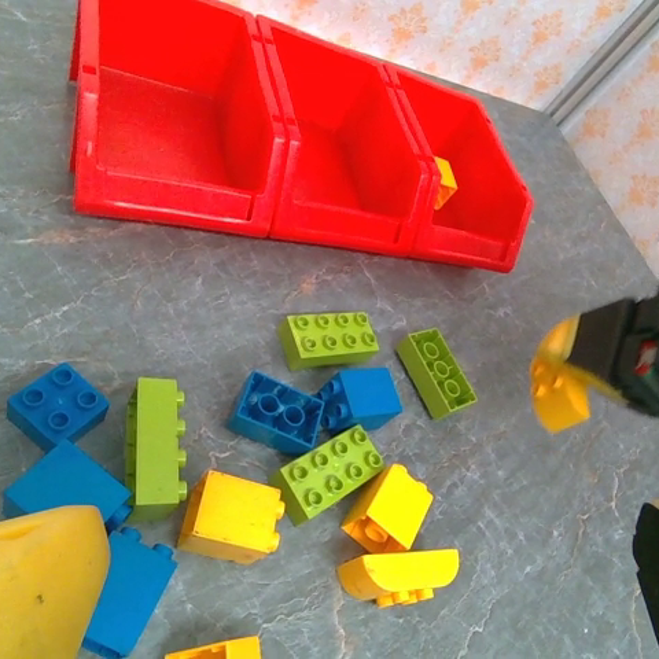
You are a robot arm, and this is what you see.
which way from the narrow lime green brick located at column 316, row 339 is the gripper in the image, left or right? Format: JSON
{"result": "right"}
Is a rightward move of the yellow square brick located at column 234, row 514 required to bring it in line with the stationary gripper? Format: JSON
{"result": true}
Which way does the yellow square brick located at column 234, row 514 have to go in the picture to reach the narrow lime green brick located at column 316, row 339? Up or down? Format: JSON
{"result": "up"}
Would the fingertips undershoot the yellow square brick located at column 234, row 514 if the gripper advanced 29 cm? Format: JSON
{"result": false}
